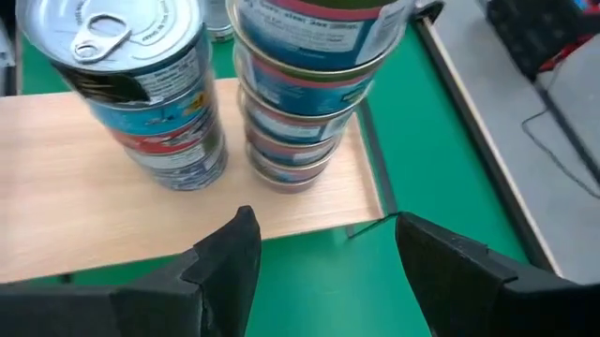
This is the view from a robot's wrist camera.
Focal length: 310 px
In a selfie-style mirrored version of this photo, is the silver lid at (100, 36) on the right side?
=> Yes.
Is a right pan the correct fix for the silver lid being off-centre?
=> No.
